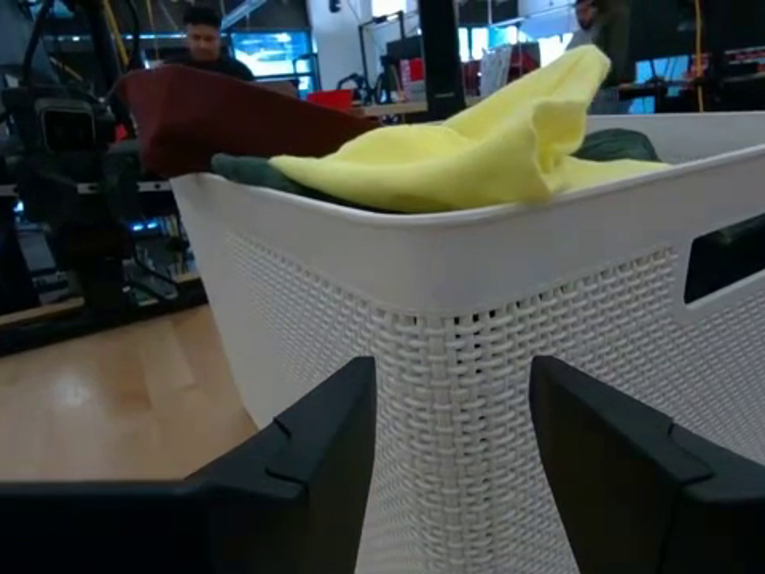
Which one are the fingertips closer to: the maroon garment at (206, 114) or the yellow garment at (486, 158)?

yellow garment

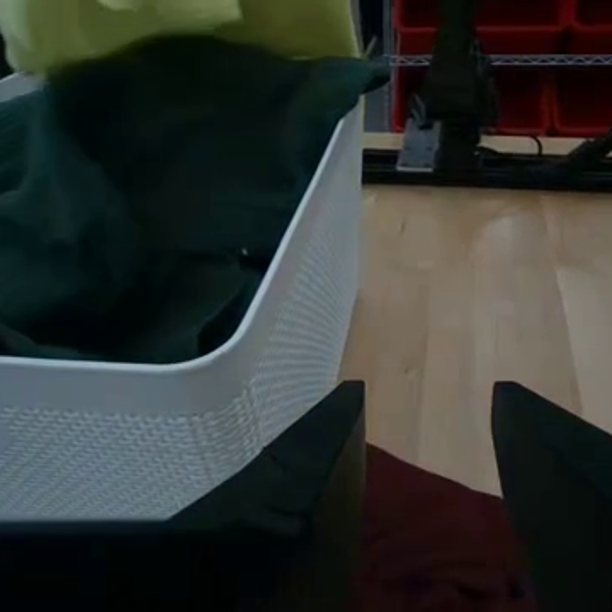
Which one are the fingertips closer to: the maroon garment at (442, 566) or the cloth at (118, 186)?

maroon garment

